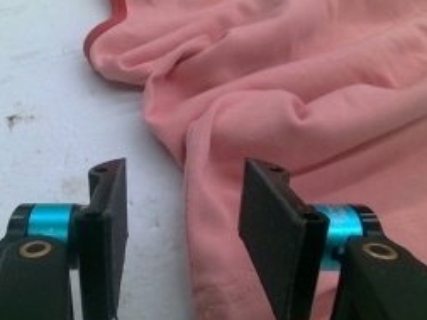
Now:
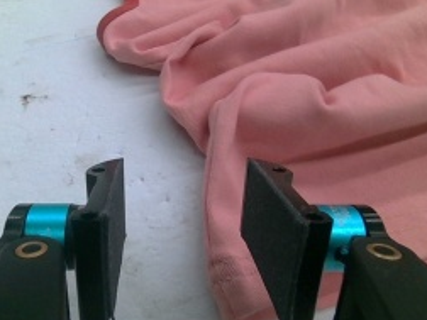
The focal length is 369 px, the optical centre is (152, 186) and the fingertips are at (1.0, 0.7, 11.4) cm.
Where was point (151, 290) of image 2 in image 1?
out of view
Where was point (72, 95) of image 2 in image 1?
[58, 115]
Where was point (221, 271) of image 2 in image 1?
[204, 300]
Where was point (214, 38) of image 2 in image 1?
[200, 52]
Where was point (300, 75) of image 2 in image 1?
[277, 91]
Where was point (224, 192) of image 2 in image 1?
[206, 212]
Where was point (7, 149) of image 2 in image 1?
out of view
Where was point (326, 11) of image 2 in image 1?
[317, 20]
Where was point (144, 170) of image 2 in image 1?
[133, 193]
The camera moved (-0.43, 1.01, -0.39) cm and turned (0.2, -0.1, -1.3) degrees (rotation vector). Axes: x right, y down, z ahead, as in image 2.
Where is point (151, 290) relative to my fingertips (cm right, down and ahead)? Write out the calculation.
Match in image 1: out of view, so can't triangulate
Depth ≈ 12.4 cm
Right of the camera = (x - centre x) * depth / focal length = (151 - 152) * 12.4 / 369 = 0.0 cm
Down from the camera = (y - centre y) * depth / focal length = (290 - 186) * 12.4 / 369 = 3.5 cm
From the fingertips = (right, down, depth) - fingertips = (0.0, 3.5, 12.4) - (1.0, 0.7, 11.4) = (-1.0, 2.8, 1.0) cm
If I closed now, would that point be between the fingertips? no
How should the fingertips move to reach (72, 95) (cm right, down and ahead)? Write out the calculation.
Match in image 1: (58, 115)
Lens distortion: small
Without the rotation = (58, 115) rotated by (-0.2, 0.1, 1.3) degrees = (60, 114)
Disparity in y = 114 - 95 = 19 px
Pixels from centre = 114 - 186 = -72 px
Depth = (focal length * move down - pixels from centre * move ahead) / disparity = (369 * 1.01 - (-72) * (-0.39)) / 19 = (372.69 - 28.08) / 19 = 344.61 / 19 = 18.1 cm
Right of the camera = (x - centre x) * depth / focal length = (72 - 152) * 18.1 / 369 = -3.9 cm
Down from the camera = (y - centre y) * depth / focal length = (95 - 186) * 18.1 / 369 = -4.5 cm
From the fingertips = (right, down, depth) - fingertips = (-3.9, -4.5, 18.1) - (1.0, 0.7, 11.4) = (-4.9, -5.2, 6.7) cm
If I closed now, would that point be between the fingertips? no
